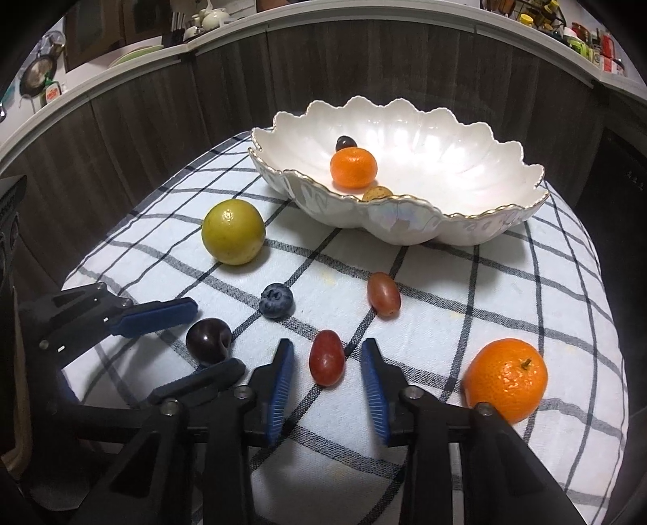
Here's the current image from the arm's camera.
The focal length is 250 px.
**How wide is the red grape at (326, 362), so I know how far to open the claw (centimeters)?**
1.9 centimeters

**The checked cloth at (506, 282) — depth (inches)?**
6.0 inches

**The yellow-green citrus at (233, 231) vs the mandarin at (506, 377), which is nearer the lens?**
the mandarin

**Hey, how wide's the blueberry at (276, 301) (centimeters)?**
2.1 centimeters

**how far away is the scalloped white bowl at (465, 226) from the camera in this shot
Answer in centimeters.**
12.1 centimeters

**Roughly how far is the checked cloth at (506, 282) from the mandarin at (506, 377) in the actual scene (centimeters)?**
9.9 centimeters

